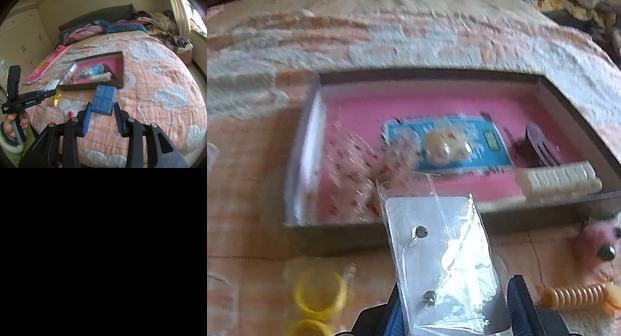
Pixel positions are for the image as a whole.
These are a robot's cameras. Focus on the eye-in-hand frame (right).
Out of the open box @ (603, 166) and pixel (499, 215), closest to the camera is pixel (499, 215).
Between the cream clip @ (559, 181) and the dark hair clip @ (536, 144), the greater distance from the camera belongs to the dark hair clip.
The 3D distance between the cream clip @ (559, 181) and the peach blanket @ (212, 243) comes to 29.8 centimetres.
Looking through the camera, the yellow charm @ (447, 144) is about 27.4 centimetres away.
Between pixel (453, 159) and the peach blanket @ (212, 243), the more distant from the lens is pixel (453, 159).
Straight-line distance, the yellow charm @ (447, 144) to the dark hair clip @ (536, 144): 9.4 centimetres.
